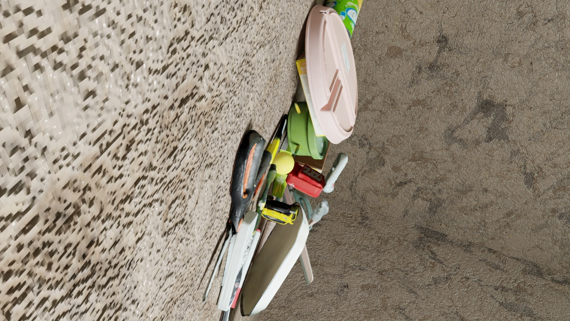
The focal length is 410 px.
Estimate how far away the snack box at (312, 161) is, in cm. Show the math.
Endpoints: (293, 156), (323, 169)
Real span: about 7.9 cm
Apparent span = sqrt((323 - 293)^2 + (169 - 156)^2) = 33 px
Distance from the camera = focal length * real span / apparent span = 410 * 7.9 / 33 = 98.2 cm
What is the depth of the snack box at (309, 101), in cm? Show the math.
Endpoints: (299, 58), (320, 136)
Real span: about 13.8 cm
Apparent span = sqrt((320 - 299)^2 + (136 - 58)^2) = 81 px
Distance from the camera = focal length * real span / apparent span = 410 * 13.8 / 81 = 69.9 cm
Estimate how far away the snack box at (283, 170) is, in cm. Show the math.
Endpoints: (287, 150), (272, 196)
Real span: about 10.3 cm
Apparent span = sqrt((287 - 272)^2 + (196 - 150)^2) = 48 px
Distance from the camera = focal length * real span / apparent span = 410 * 10.3 / 48 = 88.0 cm
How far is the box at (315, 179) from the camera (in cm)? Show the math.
Endpoints: (286, 179), (344, 166)
Real span: about 12.6 cm
Apparent span = sqrt((344 - 286)^2 + (179 - 166)^2) = 59 px
Distance from the camera = focal length * real span / apparent span = 410 * 12.6 / 59 = 87.6 cm
